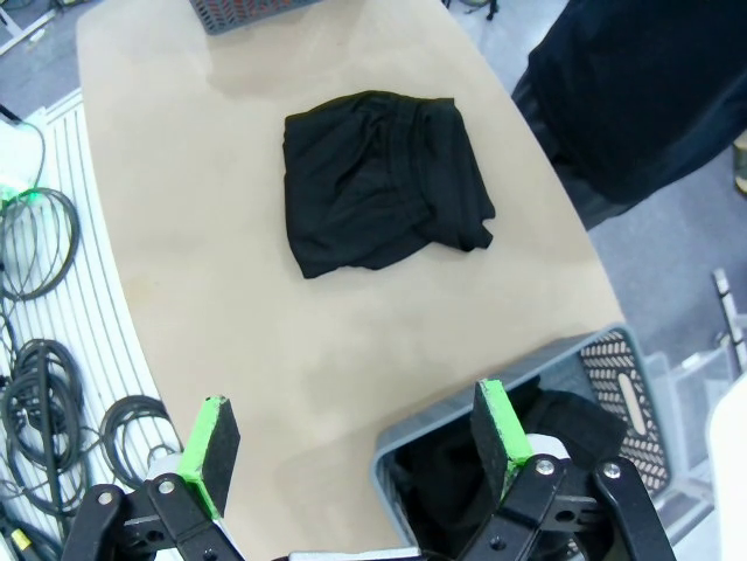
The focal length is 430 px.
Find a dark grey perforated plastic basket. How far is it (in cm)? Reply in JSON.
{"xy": [218, 16], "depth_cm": 51.1}
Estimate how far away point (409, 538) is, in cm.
35.6
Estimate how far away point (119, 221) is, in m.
0.51
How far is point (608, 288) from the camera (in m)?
0.53
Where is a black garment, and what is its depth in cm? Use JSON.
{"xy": [385, 181], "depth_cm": 48.3}
